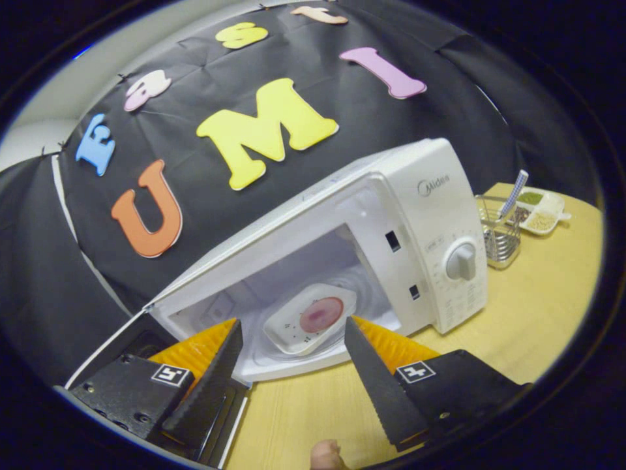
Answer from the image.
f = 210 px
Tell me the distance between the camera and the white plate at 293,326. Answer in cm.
~32.9cm

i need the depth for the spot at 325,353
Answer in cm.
~25.0cm

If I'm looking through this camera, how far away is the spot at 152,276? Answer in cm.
~52.0cm

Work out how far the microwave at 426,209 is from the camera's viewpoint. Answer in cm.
~14.5cm

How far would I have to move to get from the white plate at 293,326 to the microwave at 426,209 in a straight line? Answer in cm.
~29.8cm

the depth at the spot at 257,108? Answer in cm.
~46.0cm

